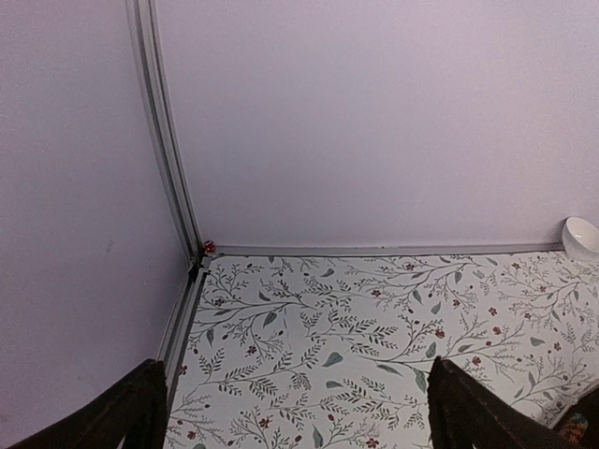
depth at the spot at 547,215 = 54.9 centimeters
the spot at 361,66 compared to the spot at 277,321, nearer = the spot at 361,66
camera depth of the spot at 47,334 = 23.2 centimeters
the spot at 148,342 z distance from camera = 43.9 centimeters
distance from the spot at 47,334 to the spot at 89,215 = 14.2 centimeters
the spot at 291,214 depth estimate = 57.5 centimeters
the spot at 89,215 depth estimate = 31.3 centimeters
